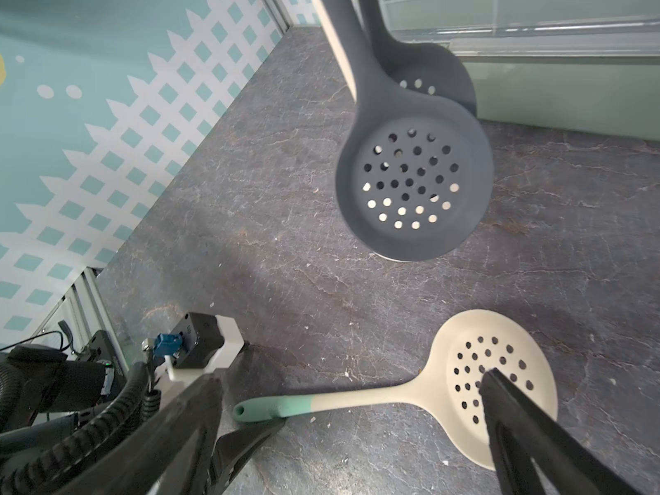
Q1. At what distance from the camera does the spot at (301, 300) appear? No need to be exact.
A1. Approx. 36 cm.

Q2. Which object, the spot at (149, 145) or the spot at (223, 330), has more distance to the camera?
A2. The spot at (149, 145).

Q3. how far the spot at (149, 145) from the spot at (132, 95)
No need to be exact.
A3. Approx. 10 cm.

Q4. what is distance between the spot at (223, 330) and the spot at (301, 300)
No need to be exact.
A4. Approx. 13 cm.

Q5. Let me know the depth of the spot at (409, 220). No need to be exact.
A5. Approx. 20 cm.

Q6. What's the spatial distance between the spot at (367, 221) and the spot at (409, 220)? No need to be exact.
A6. Approx. 3 cm.

